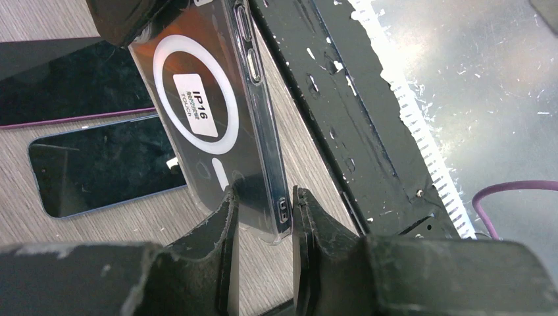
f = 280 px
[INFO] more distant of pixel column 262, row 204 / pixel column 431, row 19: pixel column 431, row 19
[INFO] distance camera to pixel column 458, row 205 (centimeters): 35.0
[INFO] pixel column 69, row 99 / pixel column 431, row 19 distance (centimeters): 40.5
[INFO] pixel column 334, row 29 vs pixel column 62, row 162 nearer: pixel column 62, row 162
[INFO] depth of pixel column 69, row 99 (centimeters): 24.4
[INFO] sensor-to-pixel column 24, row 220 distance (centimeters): 23.9
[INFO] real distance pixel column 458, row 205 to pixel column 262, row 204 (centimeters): 31.9
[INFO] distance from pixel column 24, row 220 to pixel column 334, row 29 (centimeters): 35.0
